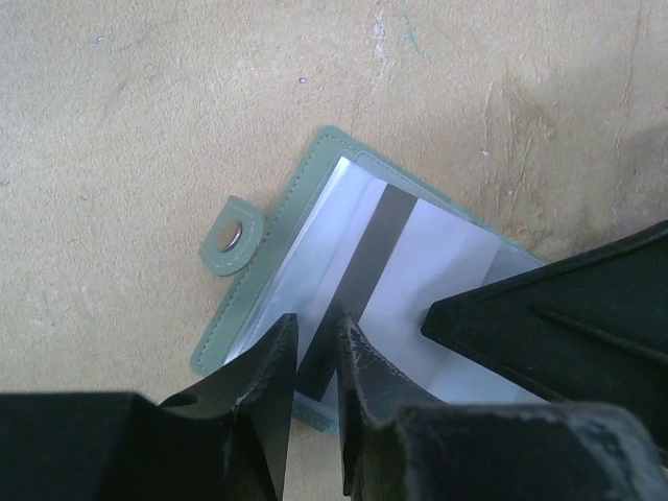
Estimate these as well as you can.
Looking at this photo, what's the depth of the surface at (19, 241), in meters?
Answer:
around 0.137m
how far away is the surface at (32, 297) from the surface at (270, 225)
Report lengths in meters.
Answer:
around 0.085m
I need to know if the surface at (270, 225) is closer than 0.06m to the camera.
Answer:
nope
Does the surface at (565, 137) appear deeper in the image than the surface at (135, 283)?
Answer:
yep
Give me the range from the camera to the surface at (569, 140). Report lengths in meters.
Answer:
around 0.177m
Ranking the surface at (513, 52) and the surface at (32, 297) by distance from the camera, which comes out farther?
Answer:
the surface at (513, 52)
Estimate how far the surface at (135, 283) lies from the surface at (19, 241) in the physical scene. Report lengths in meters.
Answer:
around 0.040m
